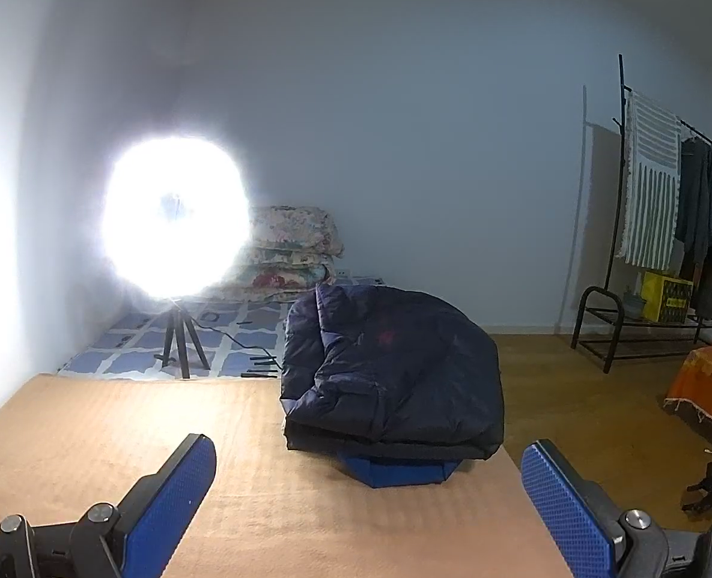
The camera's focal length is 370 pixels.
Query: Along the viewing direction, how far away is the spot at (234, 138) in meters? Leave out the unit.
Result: 1.54
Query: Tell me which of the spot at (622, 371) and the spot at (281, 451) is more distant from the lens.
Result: spot at (622, 371)
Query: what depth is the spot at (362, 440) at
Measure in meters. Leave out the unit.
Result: 0.31
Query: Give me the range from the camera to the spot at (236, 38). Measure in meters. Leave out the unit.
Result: 1.39
